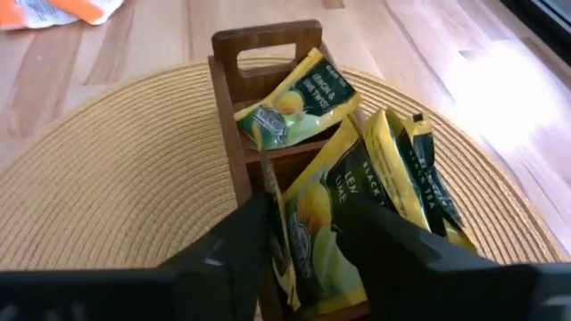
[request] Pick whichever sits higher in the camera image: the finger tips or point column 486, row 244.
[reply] the finger tips
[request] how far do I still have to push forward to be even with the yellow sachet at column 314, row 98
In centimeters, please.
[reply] around 8.1 centimeters
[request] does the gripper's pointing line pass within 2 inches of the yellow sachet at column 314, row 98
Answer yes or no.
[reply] yes
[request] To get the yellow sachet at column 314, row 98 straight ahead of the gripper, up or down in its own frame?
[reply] up
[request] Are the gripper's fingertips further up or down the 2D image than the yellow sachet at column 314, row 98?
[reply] down
